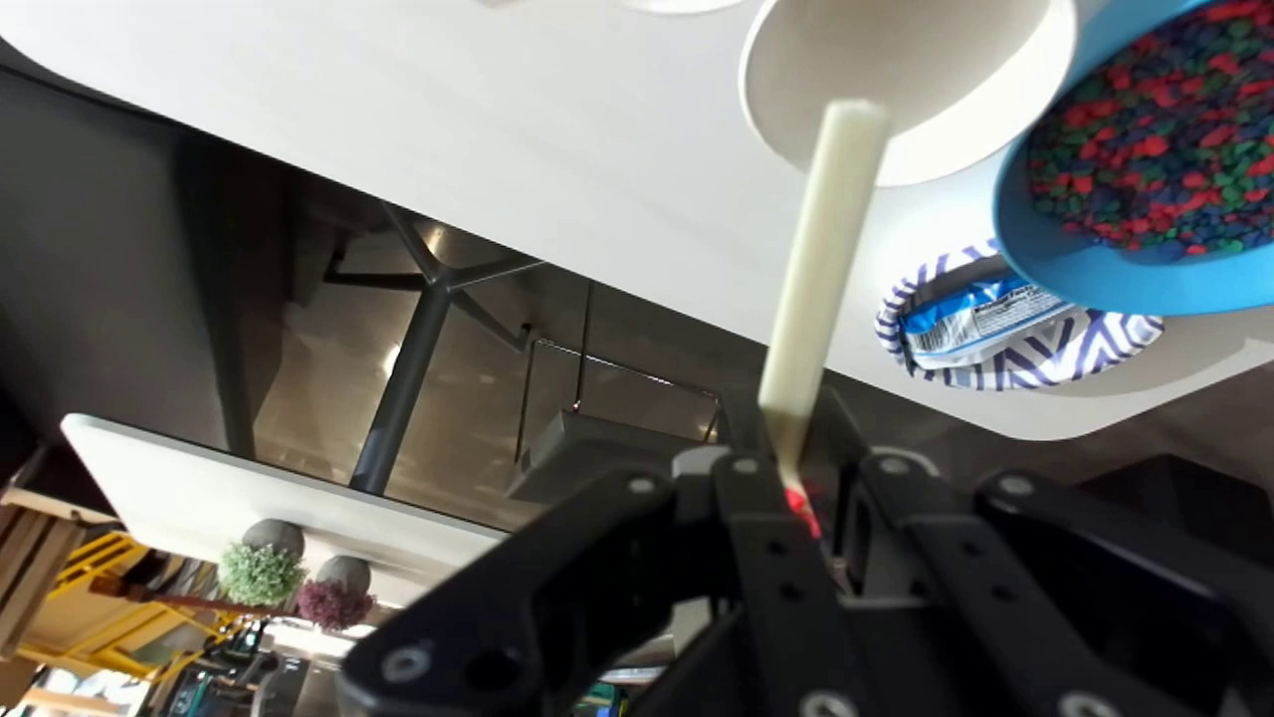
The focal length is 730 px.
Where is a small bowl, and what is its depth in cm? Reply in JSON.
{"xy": [957, 61], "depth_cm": 24.1}
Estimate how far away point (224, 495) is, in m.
1.091
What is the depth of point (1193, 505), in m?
1.903
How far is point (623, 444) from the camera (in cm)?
141.5
